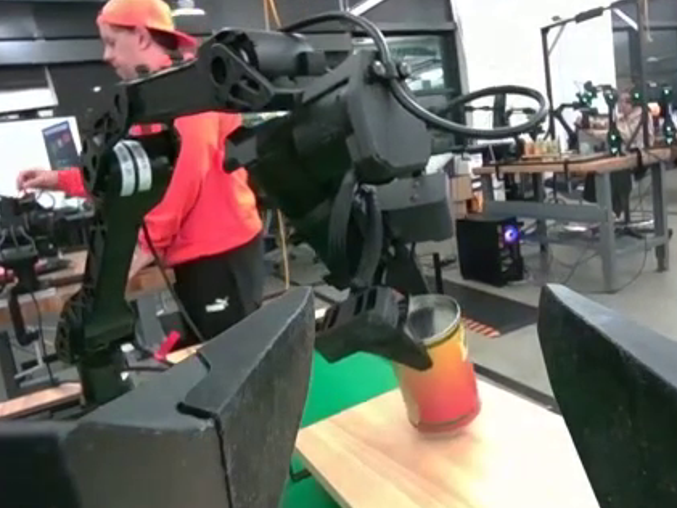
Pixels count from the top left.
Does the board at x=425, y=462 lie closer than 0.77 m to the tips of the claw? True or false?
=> true
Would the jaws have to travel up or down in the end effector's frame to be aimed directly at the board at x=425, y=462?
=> down
